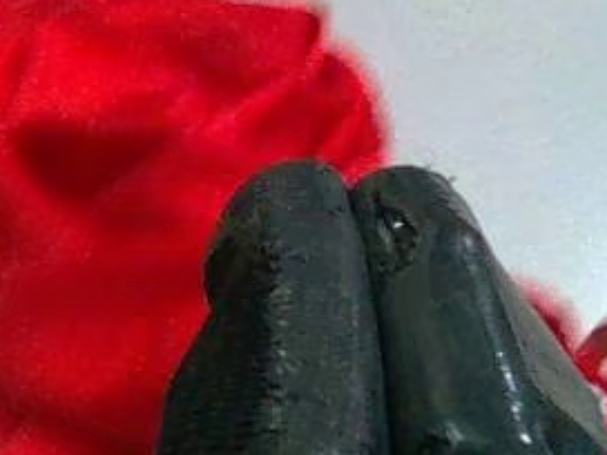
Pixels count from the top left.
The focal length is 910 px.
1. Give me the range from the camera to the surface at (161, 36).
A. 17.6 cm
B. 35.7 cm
B
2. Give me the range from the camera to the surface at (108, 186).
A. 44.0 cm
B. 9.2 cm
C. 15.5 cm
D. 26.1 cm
D
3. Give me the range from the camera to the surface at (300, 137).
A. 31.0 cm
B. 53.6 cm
A
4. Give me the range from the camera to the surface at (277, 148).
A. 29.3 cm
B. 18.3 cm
A
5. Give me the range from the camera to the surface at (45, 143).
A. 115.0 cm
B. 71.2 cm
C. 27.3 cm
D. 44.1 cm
C
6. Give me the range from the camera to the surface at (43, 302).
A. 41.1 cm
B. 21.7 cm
B
